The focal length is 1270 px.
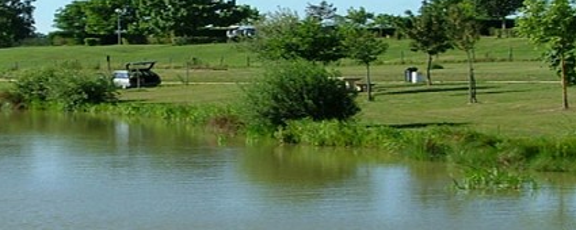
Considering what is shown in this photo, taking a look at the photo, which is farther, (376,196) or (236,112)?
(236,112)

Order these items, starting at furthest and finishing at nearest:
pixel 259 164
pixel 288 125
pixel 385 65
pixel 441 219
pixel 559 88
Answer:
pixel 385 65 → pixel 559 88 → pixel 288 125 → pixel 259 164 → pixel 441 219

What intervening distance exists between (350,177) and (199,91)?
31.4m

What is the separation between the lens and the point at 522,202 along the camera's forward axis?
72.3 feet

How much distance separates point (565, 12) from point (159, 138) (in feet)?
42.1

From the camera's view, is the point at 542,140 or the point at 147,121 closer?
the point at 542,140

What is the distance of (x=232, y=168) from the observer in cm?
2880

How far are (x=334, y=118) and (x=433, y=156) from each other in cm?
629

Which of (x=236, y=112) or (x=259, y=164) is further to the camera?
(x=236, y=112)

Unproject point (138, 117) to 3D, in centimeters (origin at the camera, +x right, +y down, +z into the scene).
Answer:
(-577, 8, 4897)

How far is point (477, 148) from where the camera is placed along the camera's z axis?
28246mm

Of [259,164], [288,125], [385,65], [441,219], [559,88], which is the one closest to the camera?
[441,219]

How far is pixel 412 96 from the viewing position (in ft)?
151

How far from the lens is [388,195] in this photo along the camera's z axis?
77.0 ft

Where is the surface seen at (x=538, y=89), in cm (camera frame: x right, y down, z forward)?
(873, -88, 4460)

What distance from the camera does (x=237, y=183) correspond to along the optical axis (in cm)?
2581

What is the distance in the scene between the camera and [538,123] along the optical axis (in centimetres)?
3358

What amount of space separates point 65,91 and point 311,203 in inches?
1333

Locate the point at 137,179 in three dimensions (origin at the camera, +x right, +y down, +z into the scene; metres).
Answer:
(-3.23, 1.38, 27.16)

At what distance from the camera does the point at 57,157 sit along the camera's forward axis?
32737mm

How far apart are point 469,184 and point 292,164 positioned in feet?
21.4

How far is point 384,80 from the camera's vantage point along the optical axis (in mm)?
56579

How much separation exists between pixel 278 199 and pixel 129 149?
1232 centimetres
